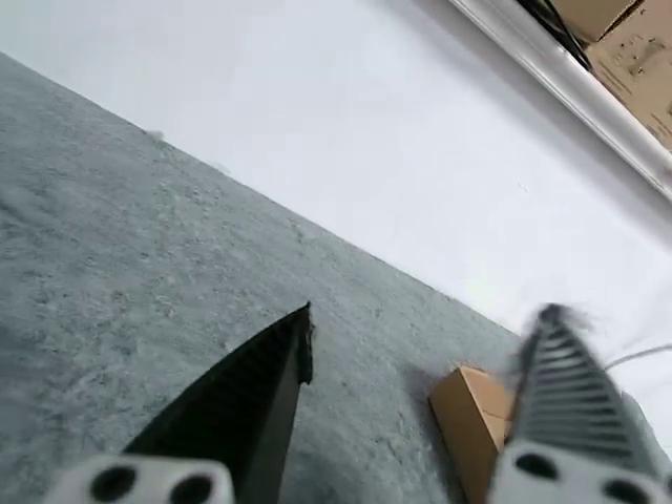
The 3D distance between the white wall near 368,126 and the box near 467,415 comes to 270 mm.
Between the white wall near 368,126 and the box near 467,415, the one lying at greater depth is the white wall.
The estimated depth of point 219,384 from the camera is 101 mm.
